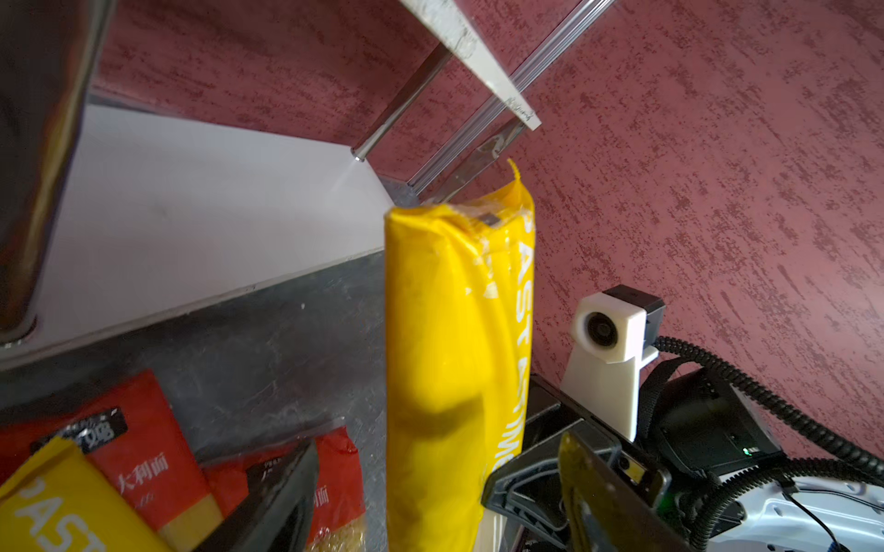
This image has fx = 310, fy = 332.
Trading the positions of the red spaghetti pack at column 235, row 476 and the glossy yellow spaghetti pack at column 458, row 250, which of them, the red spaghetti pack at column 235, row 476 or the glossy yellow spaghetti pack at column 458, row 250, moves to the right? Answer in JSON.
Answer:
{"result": "the red spaghetti pack"}
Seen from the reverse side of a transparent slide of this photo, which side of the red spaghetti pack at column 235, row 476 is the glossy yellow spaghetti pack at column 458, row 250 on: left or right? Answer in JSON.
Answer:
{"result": "left"}
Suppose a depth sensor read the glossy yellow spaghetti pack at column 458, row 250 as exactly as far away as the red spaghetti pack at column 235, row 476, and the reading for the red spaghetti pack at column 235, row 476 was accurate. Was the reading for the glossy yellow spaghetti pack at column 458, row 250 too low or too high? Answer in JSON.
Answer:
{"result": "too high"}
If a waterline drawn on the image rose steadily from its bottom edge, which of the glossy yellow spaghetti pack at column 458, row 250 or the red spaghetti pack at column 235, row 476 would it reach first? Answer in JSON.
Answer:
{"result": "the red spaghetti pack"}
